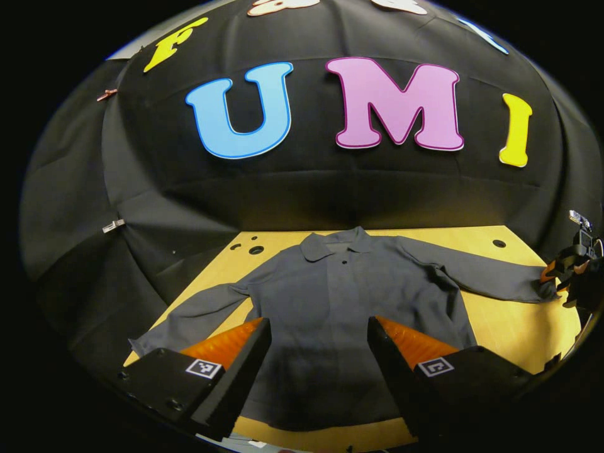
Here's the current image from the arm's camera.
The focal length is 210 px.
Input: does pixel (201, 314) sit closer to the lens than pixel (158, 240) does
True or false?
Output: True
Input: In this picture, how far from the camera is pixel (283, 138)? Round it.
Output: ~19 inches
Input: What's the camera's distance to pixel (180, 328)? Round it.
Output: ~14 inches
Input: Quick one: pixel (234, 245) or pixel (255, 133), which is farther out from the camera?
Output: Pixel (234, 245)
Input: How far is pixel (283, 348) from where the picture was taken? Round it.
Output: ~12 inches
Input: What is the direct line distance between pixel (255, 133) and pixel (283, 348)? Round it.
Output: ~23 inches
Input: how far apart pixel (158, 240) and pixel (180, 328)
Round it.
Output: ~21 inches
